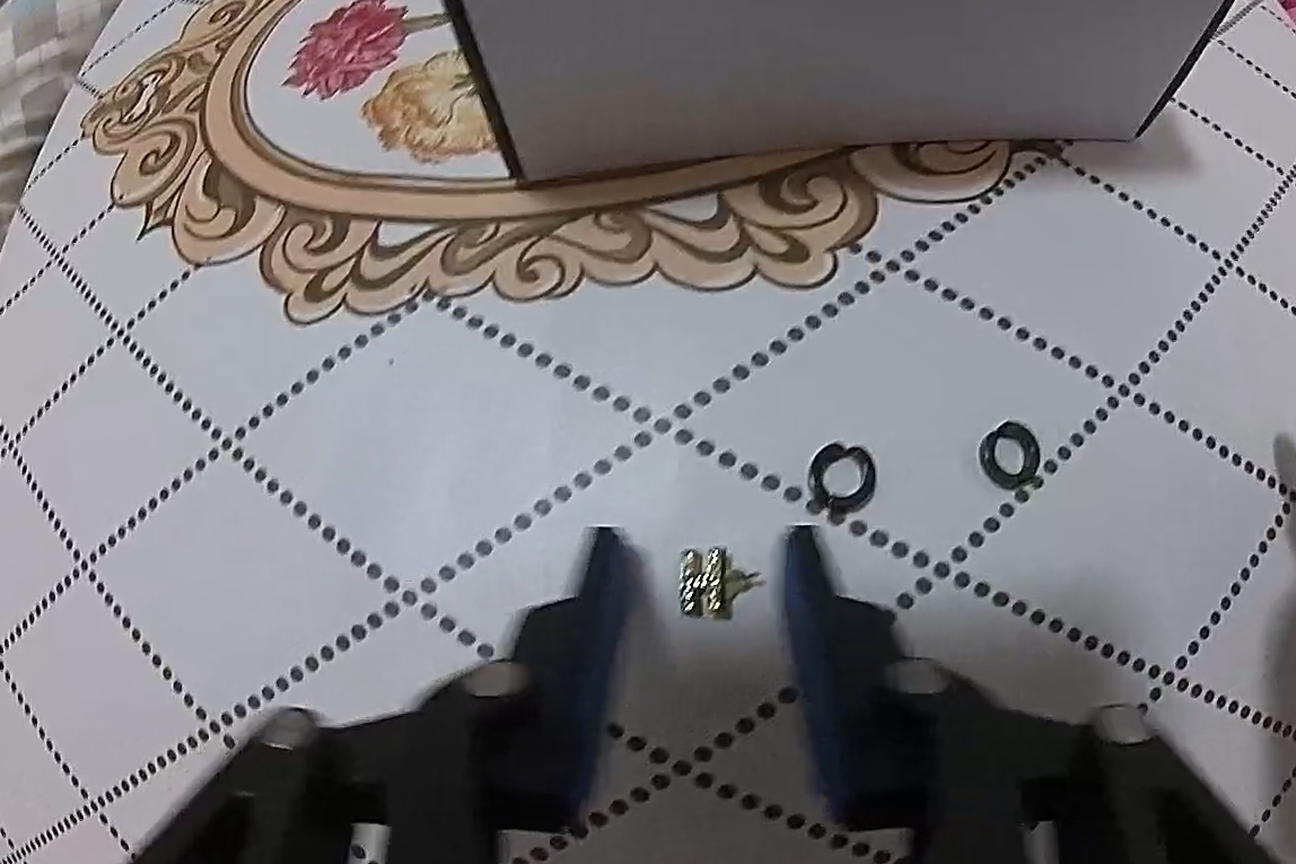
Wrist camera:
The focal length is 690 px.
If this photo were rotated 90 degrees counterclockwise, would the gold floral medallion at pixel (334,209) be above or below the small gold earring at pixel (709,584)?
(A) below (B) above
(A) below

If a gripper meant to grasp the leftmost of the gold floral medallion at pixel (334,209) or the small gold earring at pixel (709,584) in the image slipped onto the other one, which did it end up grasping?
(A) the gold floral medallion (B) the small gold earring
(B) the small gold earring

